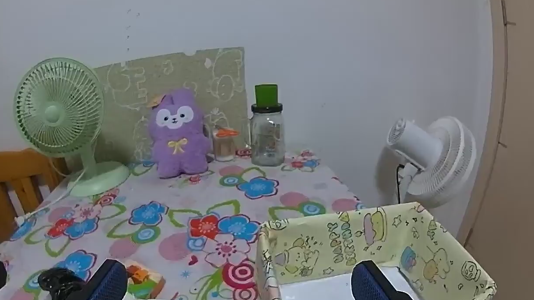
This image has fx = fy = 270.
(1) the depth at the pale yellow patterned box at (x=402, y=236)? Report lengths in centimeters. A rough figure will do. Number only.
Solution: 28
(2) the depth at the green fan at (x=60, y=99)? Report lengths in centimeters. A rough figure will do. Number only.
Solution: 42
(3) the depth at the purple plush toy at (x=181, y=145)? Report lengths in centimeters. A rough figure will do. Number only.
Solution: 59
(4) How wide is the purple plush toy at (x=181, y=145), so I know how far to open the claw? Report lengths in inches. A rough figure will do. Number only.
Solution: 5
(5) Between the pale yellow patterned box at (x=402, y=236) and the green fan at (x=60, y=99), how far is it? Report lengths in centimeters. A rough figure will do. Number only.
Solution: 61
